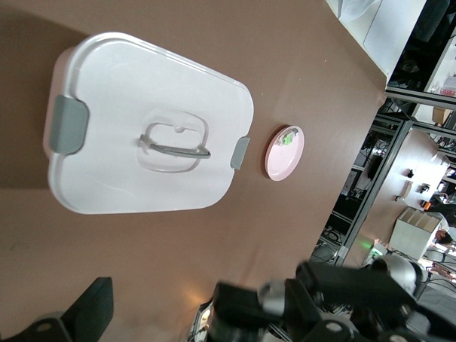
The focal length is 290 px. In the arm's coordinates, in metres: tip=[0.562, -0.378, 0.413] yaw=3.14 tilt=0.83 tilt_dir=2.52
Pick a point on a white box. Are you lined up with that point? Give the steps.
White box: at (151, 124)
Going straight down, the gripper lands at: (54, 152)
Error right in the picture: about 0.129 m
Error up in the picture: about 0.003 m
Picture right, in the arm's axes = (cos(yaw), sin(yaw)) = (cos(3.14), sin(3.14)) = (-1.000, 0.002)
Picture up, in the arm's axes = (-sin(yaw), cos(yaw)) = (-0.002, -1.000)
Move = error right * picture right + error up * picture up = 0.129 * (-1.000, 0.002) + 0.003 * (-0.002, -1.000) = (-0.129, -0.003) m
New position = tip + move = (0.562, -0.378) + (-0.129, -0.003) = (0.433, -0.381) m
Length of the move = sqrt((-0.129)^2 + (-0.003)^2) = 0.129 m
Lined up (within 0.02 m)? 0.129 >= 0.02, so no
